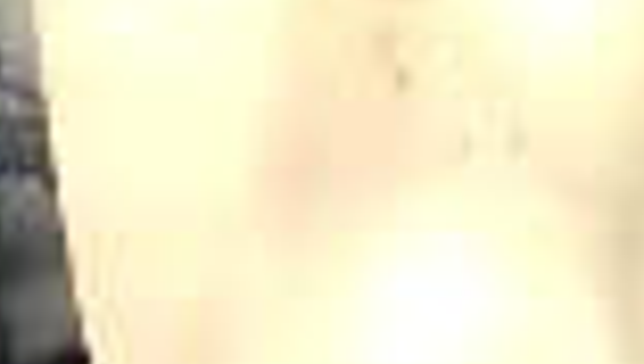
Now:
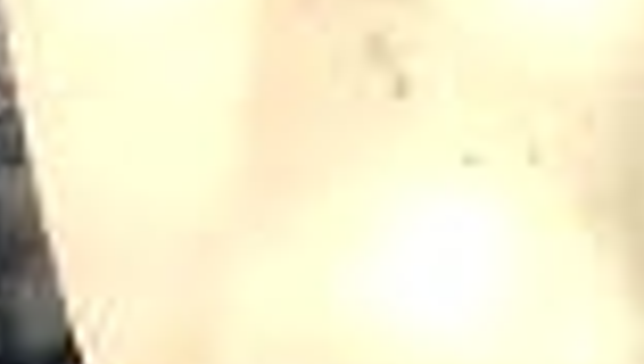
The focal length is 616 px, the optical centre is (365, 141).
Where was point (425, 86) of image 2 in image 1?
[427, 89]
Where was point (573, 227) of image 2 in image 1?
[561, 219]
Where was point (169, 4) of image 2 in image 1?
[191, 4]
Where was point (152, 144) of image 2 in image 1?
[167, 135]
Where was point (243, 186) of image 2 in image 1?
[252, 176]
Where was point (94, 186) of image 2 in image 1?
[109, 174]
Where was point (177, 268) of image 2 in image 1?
[183, 255]
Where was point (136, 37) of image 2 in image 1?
[158, 34]
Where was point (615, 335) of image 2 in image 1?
[599, 325]
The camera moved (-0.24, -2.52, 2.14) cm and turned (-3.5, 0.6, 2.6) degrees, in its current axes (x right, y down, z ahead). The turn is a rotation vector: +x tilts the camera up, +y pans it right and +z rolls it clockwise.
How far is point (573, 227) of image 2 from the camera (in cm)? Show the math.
Match in image 1: (561, 219)
Lens distortion: too large to triangulate
Estimated depth ≈ 29.6 cm
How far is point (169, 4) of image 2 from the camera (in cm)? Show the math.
Match in image 1: (191, 4)
Lens distortion: too large to triangulate
Estimated depth ≈ 38.6 cm
